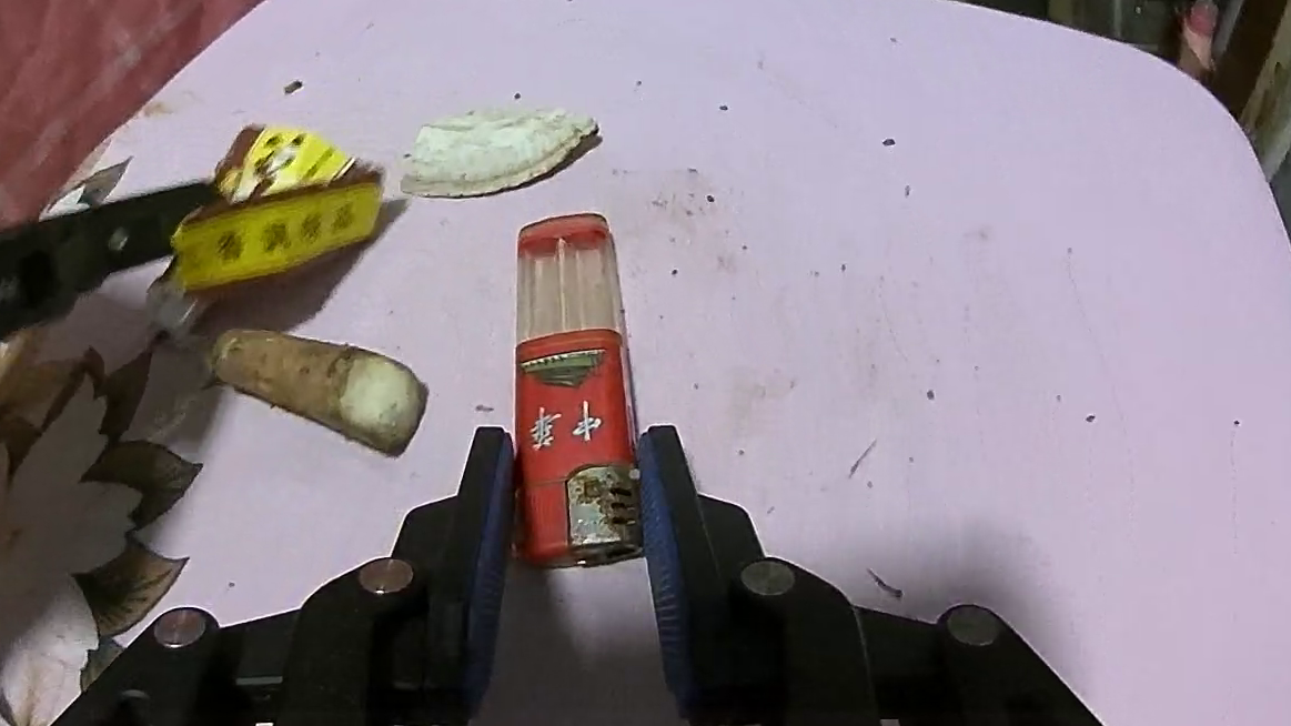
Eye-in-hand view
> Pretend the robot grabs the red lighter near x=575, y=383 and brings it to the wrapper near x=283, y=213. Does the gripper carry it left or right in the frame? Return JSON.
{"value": "left"}
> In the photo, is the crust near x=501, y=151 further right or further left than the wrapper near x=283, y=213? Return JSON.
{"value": "right"}
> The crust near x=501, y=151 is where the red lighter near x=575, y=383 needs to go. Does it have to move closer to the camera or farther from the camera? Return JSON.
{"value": "farther"}
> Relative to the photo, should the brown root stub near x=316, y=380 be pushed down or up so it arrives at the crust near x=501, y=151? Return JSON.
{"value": "up"}
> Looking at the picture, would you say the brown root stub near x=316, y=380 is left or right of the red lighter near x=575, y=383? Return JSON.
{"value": "left"}
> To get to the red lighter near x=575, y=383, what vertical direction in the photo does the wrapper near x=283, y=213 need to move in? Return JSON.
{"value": "down"}
